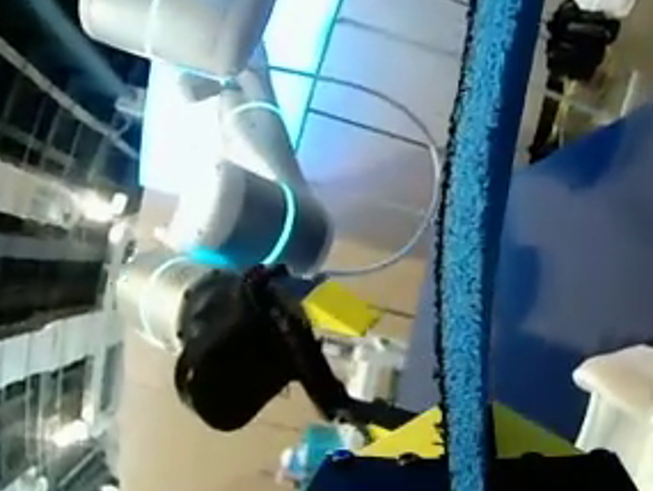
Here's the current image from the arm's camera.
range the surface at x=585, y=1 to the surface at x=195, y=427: 2.95 metres
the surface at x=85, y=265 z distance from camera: 5.43 metres
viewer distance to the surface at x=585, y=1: 1.86 metres
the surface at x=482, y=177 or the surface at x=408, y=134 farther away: the surface at x=408, y=134
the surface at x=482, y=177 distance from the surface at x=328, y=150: 2.22 metres
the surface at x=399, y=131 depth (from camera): 2.23 metres
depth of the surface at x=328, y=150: 2.24 metres
